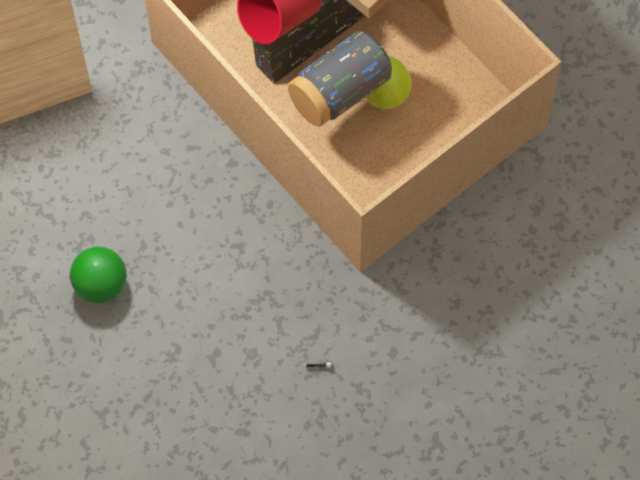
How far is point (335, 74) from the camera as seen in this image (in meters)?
2.495

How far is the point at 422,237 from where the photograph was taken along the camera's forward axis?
2.565 meters

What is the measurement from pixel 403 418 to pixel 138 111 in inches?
19.96

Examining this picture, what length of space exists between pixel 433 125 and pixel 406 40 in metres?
0.121

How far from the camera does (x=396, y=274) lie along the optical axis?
254.7 centimetres

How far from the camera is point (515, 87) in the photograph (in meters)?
2.611

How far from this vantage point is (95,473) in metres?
2.456

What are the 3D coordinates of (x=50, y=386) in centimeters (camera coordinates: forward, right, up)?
(249.7, -31.4, -17.0)

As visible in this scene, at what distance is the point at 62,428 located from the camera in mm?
2477

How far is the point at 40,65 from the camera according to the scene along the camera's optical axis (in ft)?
8.304

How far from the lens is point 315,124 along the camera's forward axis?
8.278ft

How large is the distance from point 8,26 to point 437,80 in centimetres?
54.4

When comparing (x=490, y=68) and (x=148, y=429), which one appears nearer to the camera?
(x=148, y=429)

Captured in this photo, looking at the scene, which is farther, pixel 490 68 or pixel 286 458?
pixel 490 68

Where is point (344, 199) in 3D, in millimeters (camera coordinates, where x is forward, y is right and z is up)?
(2405, 27, 45)

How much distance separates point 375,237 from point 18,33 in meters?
0.471
